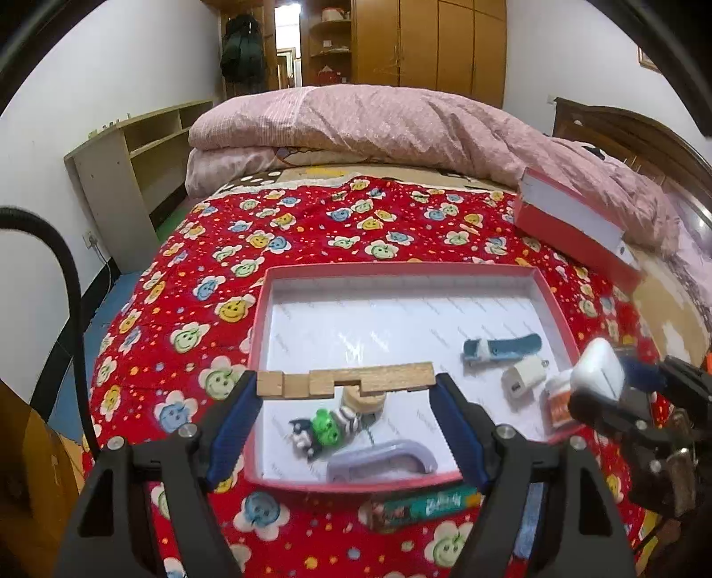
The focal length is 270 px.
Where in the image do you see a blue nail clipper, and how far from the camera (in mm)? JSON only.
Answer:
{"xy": [500, 347], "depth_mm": 207}

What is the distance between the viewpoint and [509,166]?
0.55 meters

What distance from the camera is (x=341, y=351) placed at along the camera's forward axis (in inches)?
8.69

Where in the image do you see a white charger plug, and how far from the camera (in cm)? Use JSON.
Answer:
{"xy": [523, 375], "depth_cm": 17.8}

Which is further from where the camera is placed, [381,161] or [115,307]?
[115,307]

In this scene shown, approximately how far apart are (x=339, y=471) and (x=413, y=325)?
0.452 feet

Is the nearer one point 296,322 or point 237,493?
point 237,493

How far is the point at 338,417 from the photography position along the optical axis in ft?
0.56

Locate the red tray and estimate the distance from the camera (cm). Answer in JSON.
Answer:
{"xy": [400, 268], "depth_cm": 24.2}

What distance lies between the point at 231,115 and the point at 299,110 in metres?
0.18

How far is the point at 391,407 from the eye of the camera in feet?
0.63

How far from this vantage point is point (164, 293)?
268 millimetres

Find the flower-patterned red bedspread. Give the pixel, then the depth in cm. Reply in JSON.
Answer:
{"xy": [311, 222], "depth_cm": 36.8}

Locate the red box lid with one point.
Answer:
(575, 226)

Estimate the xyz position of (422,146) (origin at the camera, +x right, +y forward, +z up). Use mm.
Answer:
(193, 578, 394)

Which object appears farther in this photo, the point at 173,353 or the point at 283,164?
the point at 283,164

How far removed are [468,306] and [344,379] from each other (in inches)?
7.39

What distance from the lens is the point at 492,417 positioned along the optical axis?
0.18 m

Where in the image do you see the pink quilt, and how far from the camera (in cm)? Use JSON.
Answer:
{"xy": [378, 120], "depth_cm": 57.7}

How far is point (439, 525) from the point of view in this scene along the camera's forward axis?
136 mm

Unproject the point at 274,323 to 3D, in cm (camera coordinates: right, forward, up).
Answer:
(-6.2, 23.5, -1.7)

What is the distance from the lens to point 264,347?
0.21 metres

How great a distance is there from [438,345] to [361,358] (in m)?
0.07
